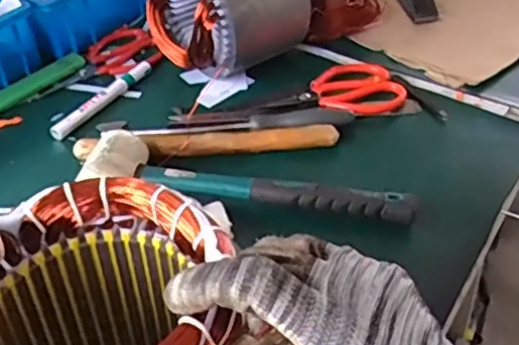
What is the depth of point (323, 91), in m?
0.651
